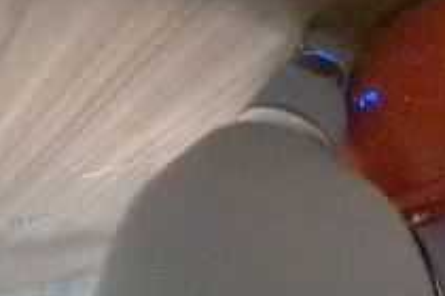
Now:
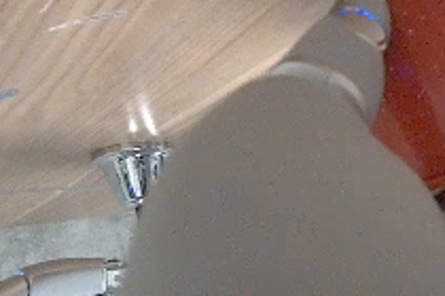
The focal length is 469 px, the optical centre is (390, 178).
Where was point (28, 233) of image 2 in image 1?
[54, 291]
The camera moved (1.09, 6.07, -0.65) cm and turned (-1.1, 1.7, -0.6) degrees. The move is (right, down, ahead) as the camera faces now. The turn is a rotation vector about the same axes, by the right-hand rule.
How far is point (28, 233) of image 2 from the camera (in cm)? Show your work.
Match in image 1: (54, 291)
Lens distortion: small, but non-square pixels can throw off triangulation
Depth ≈ 70.0 cm
